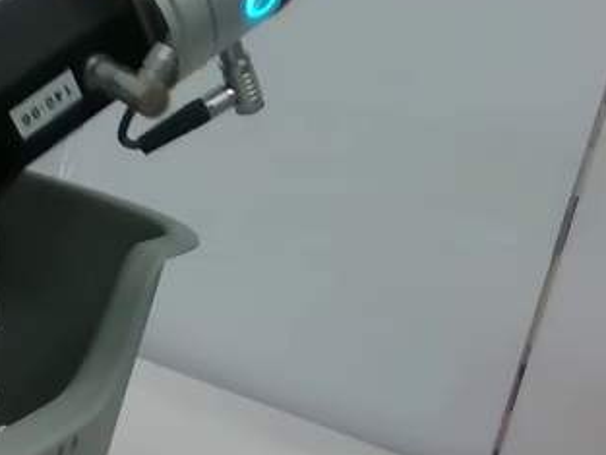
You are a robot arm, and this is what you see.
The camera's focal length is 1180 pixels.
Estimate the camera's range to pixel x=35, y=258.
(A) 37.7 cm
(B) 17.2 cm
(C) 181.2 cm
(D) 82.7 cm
A

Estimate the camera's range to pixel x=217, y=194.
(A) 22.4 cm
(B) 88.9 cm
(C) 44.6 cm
B

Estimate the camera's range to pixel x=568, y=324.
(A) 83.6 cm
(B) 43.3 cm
A

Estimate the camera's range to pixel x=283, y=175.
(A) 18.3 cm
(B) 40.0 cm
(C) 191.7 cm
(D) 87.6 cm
D

